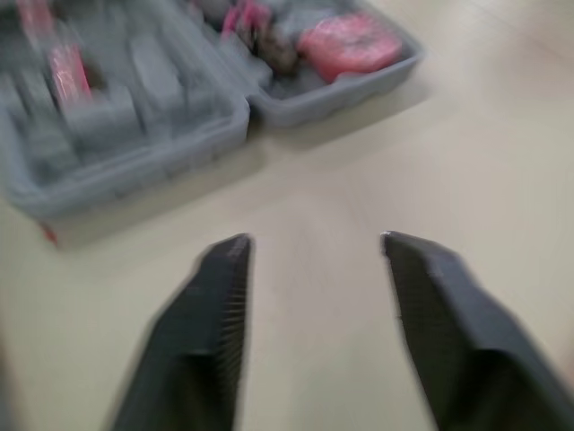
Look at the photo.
**Question:** Point (286,39) vs point (19,372): is the first one farther from the camera?
**Answer:** yes

**Question:** Point (24,376) vs point (282,41), which is nearer the lens?
**Answer:** point (24,376)

**Question:** What margin of depth does point (305,69) have over point (62,253)? No need to be exact.
**Answer:** approximately 6 centimetres

**Question:** If I'm looking through this camera, how far away is point (93,111)? No need to be exact.
**Answer:** approximately 17 centimetres

